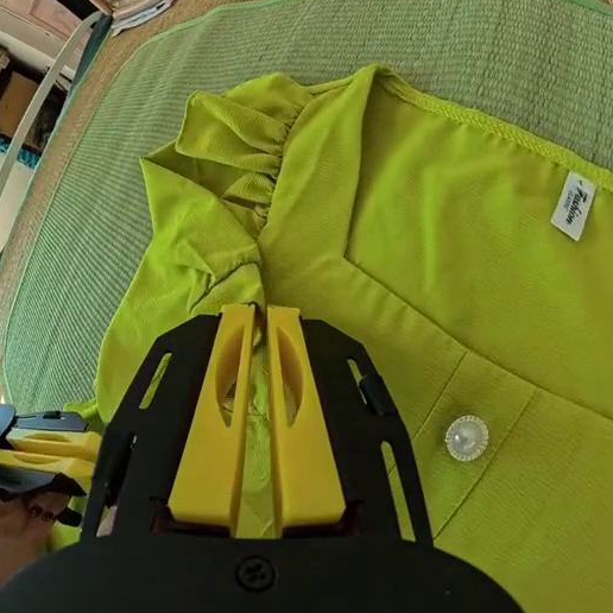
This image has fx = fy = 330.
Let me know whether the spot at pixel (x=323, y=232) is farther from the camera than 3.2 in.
Yes
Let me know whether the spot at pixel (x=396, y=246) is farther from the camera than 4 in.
Yes
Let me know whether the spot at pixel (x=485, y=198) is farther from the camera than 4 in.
Yes
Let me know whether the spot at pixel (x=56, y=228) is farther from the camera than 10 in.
Yes
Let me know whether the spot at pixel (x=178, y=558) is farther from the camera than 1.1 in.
Yes
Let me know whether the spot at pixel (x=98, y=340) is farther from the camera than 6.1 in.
Yes
